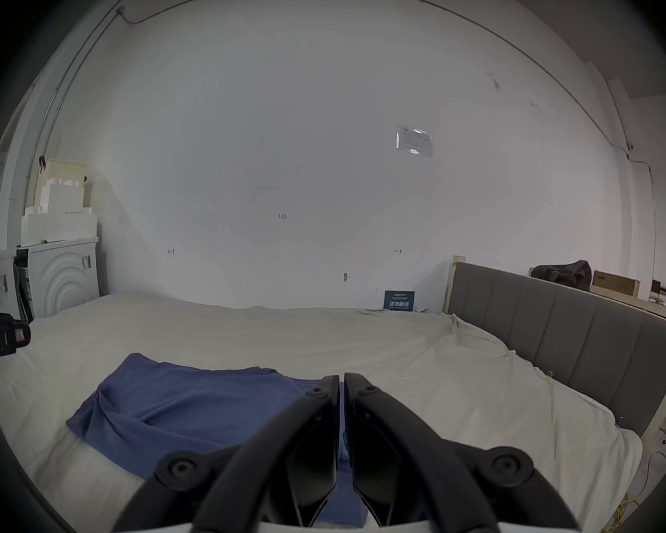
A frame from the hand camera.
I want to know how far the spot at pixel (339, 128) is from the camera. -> Approximately 1036 mm
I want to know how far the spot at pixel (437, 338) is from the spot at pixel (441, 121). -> Approximately 1217 mm
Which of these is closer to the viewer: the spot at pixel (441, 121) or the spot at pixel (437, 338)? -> The spot at pixel (437, 338)
